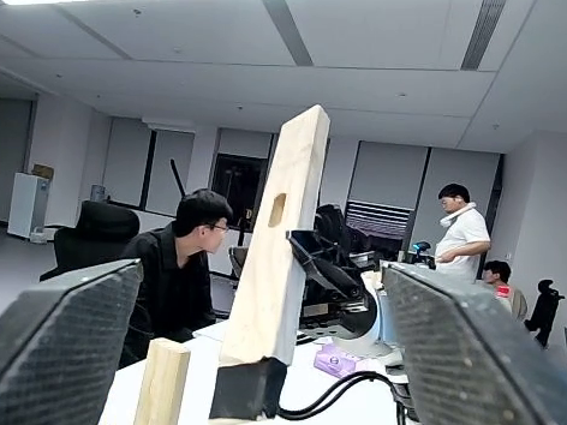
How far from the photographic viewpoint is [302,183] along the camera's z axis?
30.1 cm

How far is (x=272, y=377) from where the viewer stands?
22.1cm

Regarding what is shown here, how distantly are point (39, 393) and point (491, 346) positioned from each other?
0.071m

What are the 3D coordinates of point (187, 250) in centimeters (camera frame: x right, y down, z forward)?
(-31.1, 12.4, 116.4)

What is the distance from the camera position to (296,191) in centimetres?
29.9

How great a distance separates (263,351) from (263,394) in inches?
1.05

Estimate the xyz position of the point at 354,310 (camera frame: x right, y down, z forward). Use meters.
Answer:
(0.061, 0.084, 0.304)

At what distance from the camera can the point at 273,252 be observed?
0.281 metres

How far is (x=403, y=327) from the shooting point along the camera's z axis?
84 mm

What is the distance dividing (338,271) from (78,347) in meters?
0.241

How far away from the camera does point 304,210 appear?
0.290 metres

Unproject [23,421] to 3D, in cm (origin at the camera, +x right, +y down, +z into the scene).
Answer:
(-3.8, 3.1, 4.9)

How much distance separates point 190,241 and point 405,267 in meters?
1.121

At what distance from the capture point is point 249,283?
27.9 centimetres

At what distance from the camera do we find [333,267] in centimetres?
28.8

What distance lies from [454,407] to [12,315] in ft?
0.255

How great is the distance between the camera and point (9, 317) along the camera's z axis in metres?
0.058

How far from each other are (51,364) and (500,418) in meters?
0.070
